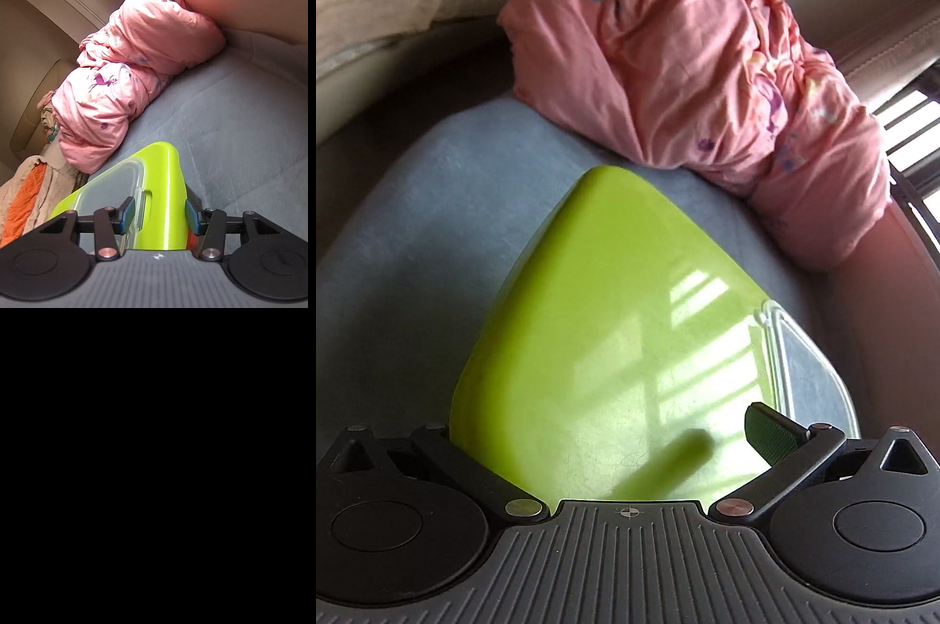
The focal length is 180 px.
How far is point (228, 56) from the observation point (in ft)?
1.634

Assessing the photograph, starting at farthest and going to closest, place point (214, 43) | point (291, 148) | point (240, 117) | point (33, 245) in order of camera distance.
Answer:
point (214, 43) → point (240, 117) → point (291, 148) → point (33, 245)

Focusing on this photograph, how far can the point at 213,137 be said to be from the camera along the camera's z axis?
1.137ft

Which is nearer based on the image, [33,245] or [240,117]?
[33,245]

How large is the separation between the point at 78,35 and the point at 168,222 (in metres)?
1.630

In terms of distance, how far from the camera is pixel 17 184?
2.464 ft

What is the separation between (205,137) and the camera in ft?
1.194

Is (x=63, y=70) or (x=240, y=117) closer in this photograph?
(x=240, y=117)

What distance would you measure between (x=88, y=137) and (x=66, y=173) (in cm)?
50.5

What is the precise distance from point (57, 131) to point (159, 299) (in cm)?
172.7

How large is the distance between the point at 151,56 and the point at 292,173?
0.556 metres

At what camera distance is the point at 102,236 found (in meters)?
0.068

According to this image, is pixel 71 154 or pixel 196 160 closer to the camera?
pixel 196 160

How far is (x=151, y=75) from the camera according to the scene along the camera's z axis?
24.58 inches

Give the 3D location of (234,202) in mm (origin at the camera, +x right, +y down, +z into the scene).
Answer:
(117, 71, 232)

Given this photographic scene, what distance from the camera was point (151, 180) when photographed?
0.152 m

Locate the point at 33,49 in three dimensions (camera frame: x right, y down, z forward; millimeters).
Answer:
(-1329, -1162, 1335)

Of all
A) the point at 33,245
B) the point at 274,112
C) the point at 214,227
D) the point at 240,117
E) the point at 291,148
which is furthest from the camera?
the point at 240,117

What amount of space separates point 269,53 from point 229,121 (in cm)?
22.4

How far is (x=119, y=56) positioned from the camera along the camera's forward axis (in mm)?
590

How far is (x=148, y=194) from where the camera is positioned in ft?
0.481

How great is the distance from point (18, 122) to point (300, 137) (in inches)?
107.81

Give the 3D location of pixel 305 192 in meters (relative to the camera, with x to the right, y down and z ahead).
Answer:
(0.191, 0.046, 0.157)
